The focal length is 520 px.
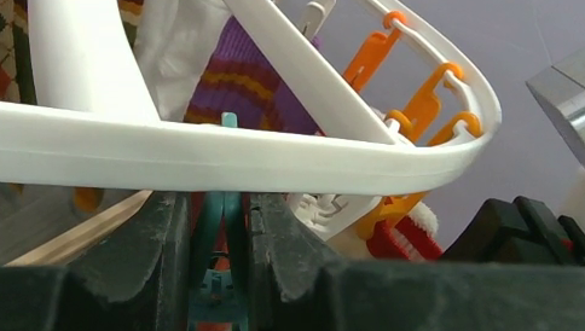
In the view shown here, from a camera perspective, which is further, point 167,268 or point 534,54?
point 534,54

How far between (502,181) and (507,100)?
10.3cm

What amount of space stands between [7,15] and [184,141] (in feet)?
1.243

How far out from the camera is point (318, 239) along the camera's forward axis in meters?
0.097

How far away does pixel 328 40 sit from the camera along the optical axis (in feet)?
2.292

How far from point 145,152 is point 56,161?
1.9cm

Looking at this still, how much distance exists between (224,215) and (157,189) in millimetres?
17

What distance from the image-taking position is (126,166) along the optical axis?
109 mm

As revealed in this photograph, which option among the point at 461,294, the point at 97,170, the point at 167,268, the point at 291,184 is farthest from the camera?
the point at 291,184

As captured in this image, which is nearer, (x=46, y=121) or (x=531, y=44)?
(x=46, y=121)

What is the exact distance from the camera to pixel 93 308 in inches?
1.65

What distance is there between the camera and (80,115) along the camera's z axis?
10.0 centimetres

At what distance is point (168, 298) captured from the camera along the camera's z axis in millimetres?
76

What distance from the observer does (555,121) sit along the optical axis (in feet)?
0.596

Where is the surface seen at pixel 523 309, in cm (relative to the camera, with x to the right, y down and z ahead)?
(1.4, 0.9, 3.6)

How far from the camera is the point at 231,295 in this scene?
125mm

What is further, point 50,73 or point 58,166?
point 50,73

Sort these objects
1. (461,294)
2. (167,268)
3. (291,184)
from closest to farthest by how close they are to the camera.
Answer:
(461,294) → (167,268) → (291,184)

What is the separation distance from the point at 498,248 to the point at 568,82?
0.062 meters

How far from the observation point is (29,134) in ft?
0.312

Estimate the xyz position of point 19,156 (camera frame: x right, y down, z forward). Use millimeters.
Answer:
(-53, -2, 96)

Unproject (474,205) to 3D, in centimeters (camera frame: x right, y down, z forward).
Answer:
(22.6, 4.9, 70.2)
